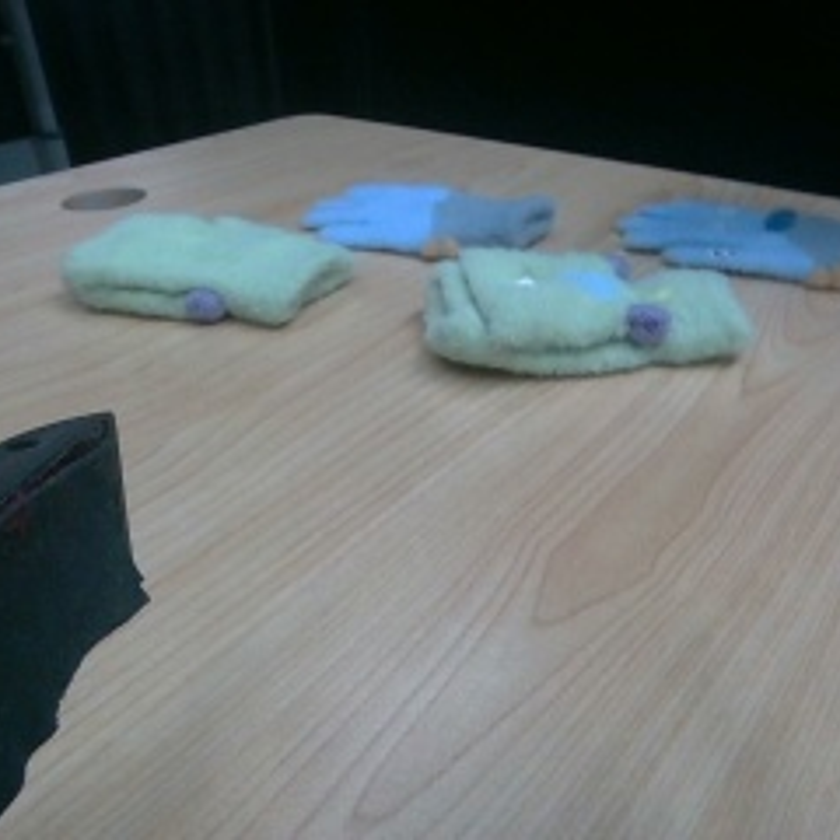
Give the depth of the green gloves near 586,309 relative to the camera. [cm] 26.2 centimetres.
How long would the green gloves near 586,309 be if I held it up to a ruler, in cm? 11.8 centimetres.
